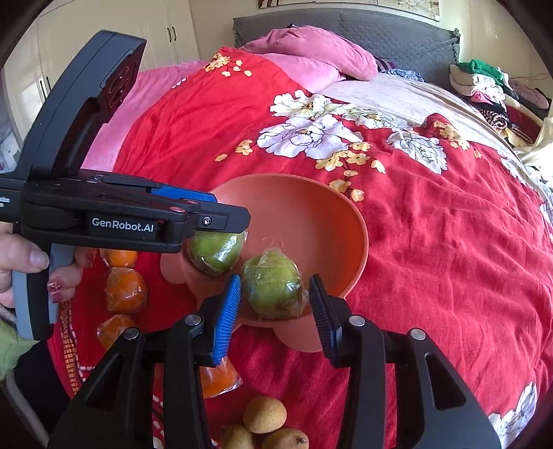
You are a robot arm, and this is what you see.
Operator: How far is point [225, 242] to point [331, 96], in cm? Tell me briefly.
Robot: Around 56 centimetres, point to point.
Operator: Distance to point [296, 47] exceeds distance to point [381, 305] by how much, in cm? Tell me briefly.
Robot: About 44 centimetres further away.
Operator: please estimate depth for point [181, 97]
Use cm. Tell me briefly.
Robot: I'd say 30 centimetres.
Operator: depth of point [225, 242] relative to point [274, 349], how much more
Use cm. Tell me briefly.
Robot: 3 centimetres.
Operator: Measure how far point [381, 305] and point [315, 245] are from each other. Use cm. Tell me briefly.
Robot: The distance is about 7 centimetres.
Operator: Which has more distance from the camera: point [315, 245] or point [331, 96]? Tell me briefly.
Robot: Point [331, 96] is the more distant one.
